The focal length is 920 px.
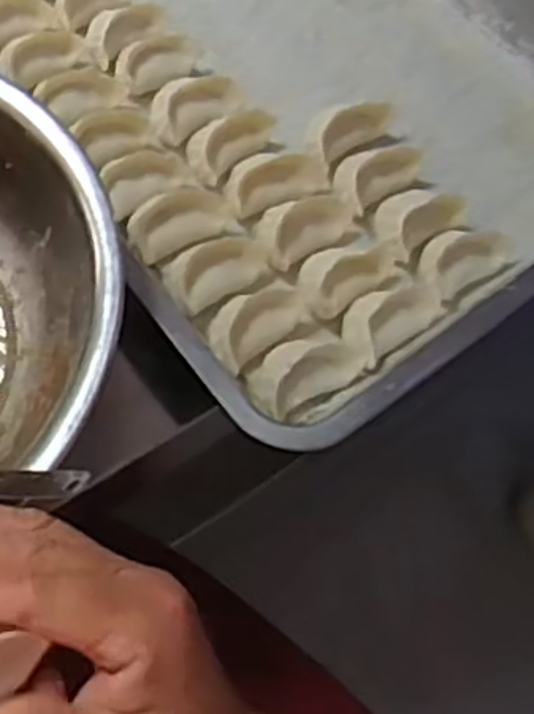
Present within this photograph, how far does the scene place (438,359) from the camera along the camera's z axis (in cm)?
44.6

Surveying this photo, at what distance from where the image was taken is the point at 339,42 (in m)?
0.584

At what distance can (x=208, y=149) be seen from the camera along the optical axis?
0.505 m

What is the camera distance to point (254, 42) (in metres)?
0.576

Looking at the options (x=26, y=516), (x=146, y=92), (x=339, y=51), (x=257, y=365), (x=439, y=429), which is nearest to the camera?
(x=26, y=516)

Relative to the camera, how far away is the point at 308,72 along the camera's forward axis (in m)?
0.574

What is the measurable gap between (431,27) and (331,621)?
1190 millimetres

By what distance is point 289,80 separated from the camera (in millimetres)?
567

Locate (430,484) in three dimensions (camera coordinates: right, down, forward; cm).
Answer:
(28.4, 21.8, 170.2)

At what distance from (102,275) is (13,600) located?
0.543ft

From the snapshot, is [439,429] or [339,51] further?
[439,429]

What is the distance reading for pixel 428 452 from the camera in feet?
5.536

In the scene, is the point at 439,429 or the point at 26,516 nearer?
the point at 26,516

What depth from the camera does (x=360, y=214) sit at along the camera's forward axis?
51.5 cm

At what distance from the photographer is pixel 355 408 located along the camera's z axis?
43.5cm

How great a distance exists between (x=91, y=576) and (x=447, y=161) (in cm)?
36.2

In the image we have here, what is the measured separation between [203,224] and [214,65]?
123 millimetres

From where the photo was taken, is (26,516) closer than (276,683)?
Yes

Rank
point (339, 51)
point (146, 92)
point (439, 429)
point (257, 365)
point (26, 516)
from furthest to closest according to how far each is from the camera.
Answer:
point (439, 429), point (339, 51), point (146, 92), point (257, 365), point (26, 516)

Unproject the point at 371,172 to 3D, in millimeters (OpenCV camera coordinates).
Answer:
(59, -105, 518)

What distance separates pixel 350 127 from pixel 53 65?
182 mm

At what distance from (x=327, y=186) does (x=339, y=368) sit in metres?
0.119

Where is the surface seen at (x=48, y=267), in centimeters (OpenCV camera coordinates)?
(-11.1, -4.6, 45.6)
